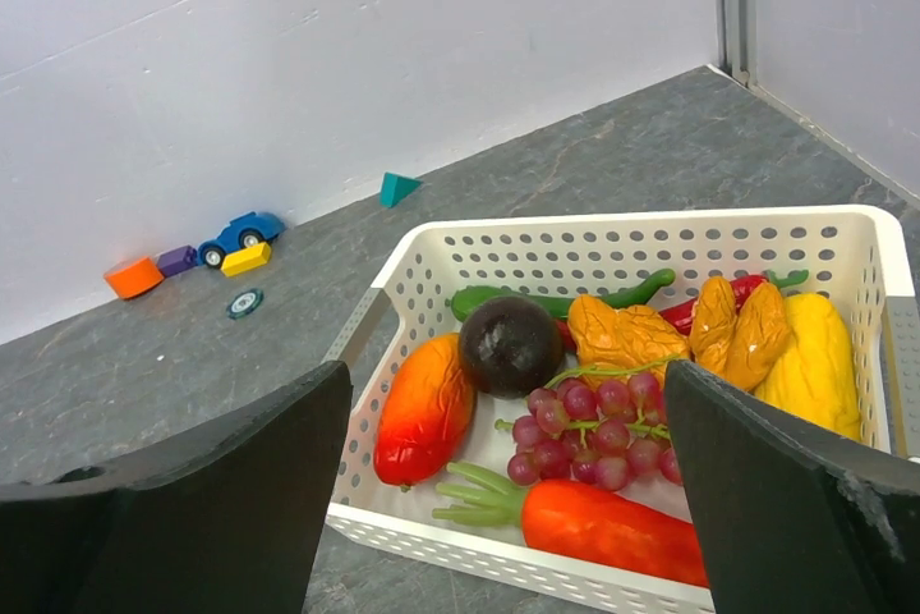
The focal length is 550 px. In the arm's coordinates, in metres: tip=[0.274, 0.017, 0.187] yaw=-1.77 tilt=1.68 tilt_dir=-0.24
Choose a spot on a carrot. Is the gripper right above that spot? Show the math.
Carrot: pixel (580, 521)
Going straight down, the gripper lands at: (609, 568)
Gap right in the picture ~ -0.009 m
Gap up in the picture ~ 0.021 m
Picture right, in the arm's axes = (cos(yaw), sin(yaw)) = (cos(-1.77), sin(-1.77)) = (-0.198, -0.980)
Picture up, in the arm's axes = (-sin(yaw), cos(yaw)) = (0.980, -0.198)
Move = gap right * picture right + gap up * picture up = -0.009 * (-0.198, -0.980) + 0.021 * (0.980, -0.198) = (0.022, 0.005) m
Target = tip + move = (0.274, 0.017) + (0.022, 0.005) = (0.296, 0.022) m
Length of the move = sqrt(0.022**2 + 0.005**2) = 0.023 m
Lined up (within 0.02 m)? 0.023 >= 0.02, so no
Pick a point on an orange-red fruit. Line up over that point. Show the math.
Orange-red fruit: pixel (426, 416)
Going straight down, the gripper lands at: (609, 568)
Gap right in the picture ~ -0.092 m
Gap up in the picture ~ 0.090 m
Picture right, in the arm's axes = (cos(yaw), sin(yaw)) = (cos(-1.77), sin(-1.77)) = (-0.198, -0.980)
Picture up, in the arm's axes = (-sin(yaw), cos(yaw)) = (0.980, -0.198)
Move = gap right * picture right + gap up * picture up = -0.092 * (-0.198, -0.980) + 0.090 * (0.980, -0.198) = (0.106, 0.072) m
Target = tip + move = (0.274, 0.017) + (0.106, 0.072) = (0.380, 0.089) m
Length of the move = sqrt(0.106**2 + 0.072**2) = 0.128 m
Already lined up (within 0.02 m)? 0.128 >= 0.02, so no
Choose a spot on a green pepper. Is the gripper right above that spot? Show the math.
Green pepper: pixel (625, 299)
Going straight down, the gripper lands at: (609, 568)
Gap right in the picture ~ 0.032 m
Gap up in the picture ~ 0.164 m
Picture right, in the arm's axes = (cos(yaw), sin(yaw)) = (cos(-1.77), sin(-1.77)) = (-0.198, -0.980)
Picture up, in the arm's axes = (-sin(yaw), cos(yaw)) = (0.980, -0.198)
Move = gap right * picture right + gap up * picture up = 0.032 * (-0.198, -0.980) + 0.164 * (0.980, -0.198) = (0.154, -0.064) m
Target = tip + move = (0.274, 0.017) + (0.154, -0.064) = (0.428, -0.047) m
Length of the move = sqrt(0.154**2 + (-0.064)**2) = 0.167 m
Lined up (within 0.02 m)? 0.167 >= 0.02, so no
